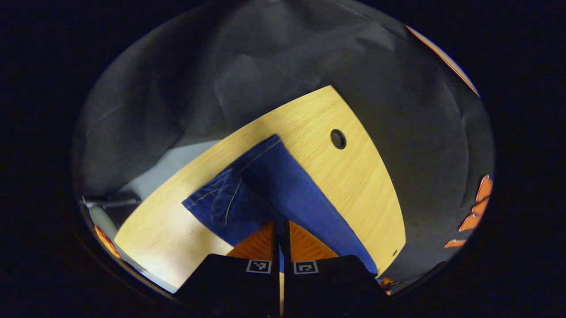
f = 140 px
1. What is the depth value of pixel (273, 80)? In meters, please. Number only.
0.410
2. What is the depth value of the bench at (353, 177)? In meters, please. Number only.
0.356
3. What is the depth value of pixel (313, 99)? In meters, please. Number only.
0.338
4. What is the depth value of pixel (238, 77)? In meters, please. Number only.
0.402
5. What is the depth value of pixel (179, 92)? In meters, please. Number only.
0.341
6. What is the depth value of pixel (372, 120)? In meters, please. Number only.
0.345
